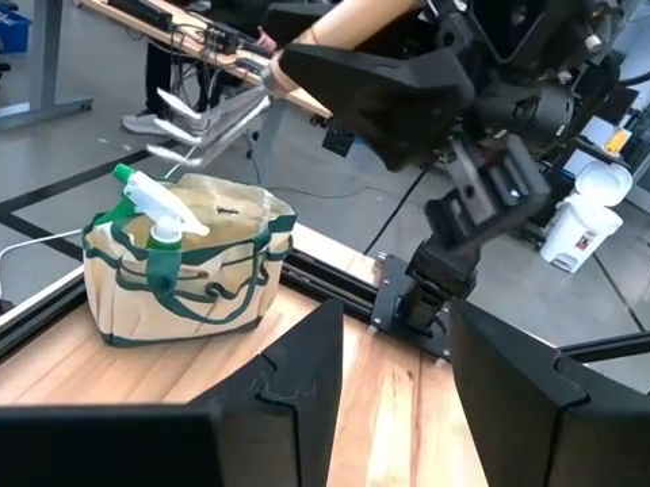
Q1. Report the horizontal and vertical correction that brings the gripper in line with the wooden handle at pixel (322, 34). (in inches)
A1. Left: 1.0 inches, up: 3.0 inches

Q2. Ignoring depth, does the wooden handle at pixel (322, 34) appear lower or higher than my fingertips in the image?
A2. Higher

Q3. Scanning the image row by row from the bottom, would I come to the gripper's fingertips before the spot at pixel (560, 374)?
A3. No

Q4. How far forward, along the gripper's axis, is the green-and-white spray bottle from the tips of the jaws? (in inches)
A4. 11.0 inches

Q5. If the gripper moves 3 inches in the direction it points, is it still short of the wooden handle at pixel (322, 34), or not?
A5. Yes

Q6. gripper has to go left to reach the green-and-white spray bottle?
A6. Yes

